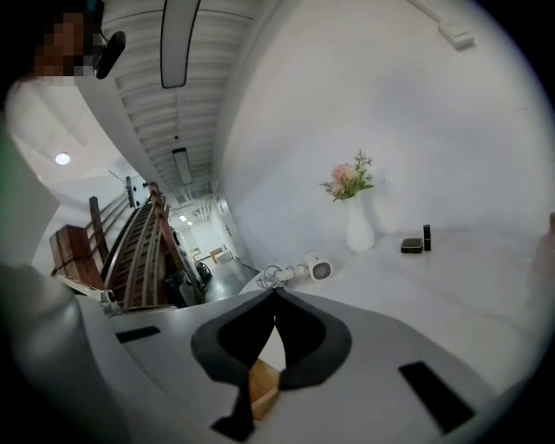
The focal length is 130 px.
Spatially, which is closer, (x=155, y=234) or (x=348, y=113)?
(x=348, y=113)

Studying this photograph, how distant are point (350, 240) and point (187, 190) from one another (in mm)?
3726

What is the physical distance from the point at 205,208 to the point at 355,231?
4.152m

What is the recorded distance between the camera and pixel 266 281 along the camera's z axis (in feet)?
1.334

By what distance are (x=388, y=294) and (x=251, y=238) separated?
6.149 ft

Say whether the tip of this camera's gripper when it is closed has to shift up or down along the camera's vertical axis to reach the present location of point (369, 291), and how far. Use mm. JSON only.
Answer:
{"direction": "down", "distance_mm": 104}

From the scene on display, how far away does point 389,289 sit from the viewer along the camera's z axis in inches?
8.86

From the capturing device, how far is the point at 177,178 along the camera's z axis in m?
2.401

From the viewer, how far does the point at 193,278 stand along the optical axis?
2.175 m

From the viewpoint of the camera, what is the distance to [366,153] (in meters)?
0.412

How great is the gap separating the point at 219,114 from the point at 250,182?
1.113m

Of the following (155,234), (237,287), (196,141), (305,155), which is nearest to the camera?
(305,155)

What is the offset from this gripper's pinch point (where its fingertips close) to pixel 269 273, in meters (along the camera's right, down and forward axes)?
(-0.020, 0.108, 0.312)

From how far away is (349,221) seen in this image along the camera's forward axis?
0.432m

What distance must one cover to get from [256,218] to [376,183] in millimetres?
1257

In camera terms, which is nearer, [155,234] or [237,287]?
[155,234]

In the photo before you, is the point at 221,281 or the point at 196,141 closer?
the point at 196,141

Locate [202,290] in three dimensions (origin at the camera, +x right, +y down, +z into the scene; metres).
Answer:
(-1.502, 1.321, 2.252)

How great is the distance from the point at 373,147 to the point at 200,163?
2932 mm

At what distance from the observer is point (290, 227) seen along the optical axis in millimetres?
1017

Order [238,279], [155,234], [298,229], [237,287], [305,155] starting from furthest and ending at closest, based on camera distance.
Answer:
[238,279] → [237,287] → [155,234] → [298,229] → [305,155]

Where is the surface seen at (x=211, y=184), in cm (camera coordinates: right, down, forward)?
(-177.8, -109.4, 320.6)

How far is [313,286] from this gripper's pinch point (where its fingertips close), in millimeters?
311

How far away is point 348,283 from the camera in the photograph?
0.315 m

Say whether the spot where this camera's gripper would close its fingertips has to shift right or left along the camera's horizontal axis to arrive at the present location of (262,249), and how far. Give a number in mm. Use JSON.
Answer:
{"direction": "left", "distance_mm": 198}

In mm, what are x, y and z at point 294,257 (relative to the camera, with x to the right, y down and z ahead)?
(83, 159, 632)

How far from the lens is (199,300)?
5.687ft
